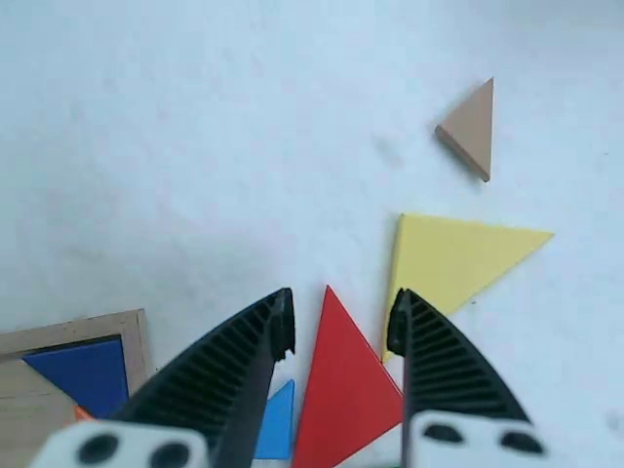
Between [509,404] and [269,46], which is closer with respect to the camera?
[509,404]

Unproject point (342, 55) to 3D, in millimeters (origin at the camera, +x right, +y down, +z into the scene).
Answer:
(10, -85, 209)

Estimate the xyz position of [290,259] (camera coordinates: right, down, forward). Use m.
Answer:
(-0.015, 0.012, 0.208)

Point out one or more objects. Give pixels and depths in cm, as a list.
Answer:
- tan triangle (469, 132): 19.9 cm
- yellow triangle (452, 258): 19.7 cm

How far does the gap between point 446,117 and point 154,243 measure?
0.150 metres

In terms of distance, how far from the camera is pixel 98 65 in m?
0.216

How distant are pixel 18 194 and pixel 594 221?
0.274 metres

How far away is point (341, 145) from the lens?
0.683 ft

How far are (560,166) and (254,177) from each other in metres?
0.142

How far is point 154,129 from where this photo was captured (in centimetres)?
21.3

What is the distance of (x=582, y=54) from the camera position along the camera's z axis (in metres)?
0.202

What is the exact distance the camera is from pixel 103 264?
0.698 ft

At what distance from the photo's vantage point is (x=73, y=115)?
0.216 meters

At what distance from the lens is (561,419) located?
7.93 inches

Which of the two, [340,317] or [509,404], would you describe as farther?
[340,317]

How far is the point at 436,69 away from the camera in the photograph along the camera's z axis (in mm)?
206
